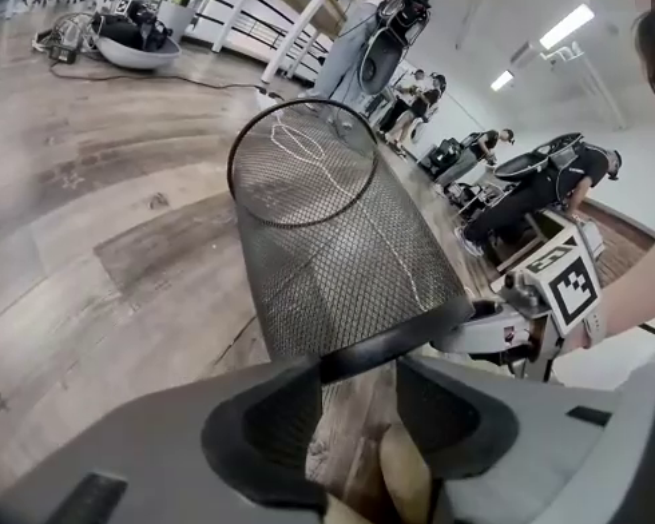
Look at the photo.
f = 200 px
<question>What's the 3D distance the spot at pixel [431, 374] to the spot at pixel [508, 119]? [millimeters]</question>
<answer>Measured in 3D, the distance from the spot at pixel [431, 374] to the spot at pixel [508, 119] is 6865 mm.</answer>
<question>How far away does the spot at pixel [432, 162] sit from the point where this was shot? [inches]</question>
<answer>In camera coordinates, the spot at pixel [432, 162] has a depth of 181.1 in.</answer>
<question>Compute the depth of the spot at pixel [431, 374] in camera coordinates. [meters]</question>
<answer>The z-distance from the camera to the spot at pixel [431, 374] is 0.079 m.</answer>
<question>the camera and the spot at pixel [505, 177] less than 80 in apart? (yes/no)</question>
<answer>Yes</answer>
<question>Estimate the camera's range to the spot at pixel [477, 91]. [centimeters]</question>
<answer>Measured from the camera, the spot at pixel [477, 91] is 331.4 cm away.</answer>
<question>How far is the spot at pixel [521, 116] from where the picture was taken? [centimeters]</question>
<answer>From the viewpoint of this photo, the spot at pixel [521, 116] is 301.2 cm away.</answer>
